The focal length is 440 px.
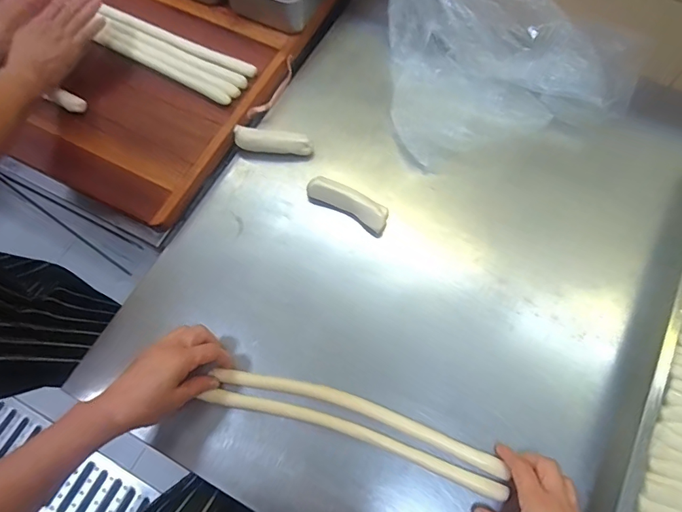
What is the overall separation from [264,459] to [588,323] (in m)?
0.41

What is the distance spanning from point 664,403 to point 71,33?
88.0 centimetres

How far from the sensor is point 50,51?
600mm

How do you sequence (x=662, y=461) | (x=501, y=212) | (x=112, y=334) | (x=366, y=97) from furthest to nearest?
(x=366, y=97) > (x=501, y=212) > (x=112, y=334) > (x=662, y=461)

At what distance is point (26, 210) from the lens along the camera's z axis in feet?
3.40

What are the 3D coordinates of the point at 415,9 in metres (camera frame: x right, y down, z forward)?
(0.113, -0.375, 0.667)

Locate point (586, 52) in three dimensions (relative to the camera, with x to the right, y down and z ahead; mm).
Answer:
(335, -278, 598)

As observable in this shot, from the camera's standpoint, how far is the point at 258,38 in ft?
2.30

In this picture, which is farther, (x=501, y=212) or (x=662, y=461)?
(x=501, y=212)

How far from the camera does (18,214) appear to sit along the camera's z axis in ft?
3.35

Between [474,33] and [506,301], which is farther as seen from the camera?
[474,33]

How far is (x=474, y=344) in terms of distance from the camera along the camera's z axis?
54.3cm

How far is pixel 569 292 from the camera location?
551 mm

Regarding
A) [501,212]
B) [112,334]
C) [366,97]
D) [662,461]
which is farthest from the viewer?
[366,97]

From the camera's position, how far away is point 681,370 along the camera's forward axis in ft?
1.62

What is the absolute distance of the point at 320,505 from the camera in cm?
45.9

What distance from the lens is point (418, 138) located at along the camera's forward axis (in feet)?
2.05

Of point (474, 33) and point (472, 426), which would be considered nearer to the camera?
point (472, 426)

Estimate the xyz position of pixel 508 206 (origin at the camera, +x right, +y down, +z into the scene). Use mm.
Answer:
(227, -67, 592)

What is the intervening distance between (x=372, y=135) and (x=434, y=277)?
0.23 meters

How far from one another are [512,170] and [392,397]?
34.3cm

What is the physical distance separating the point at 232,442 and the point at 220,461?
2.2 cm

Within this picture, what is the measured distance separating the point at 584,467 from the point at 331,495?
10.87 inches
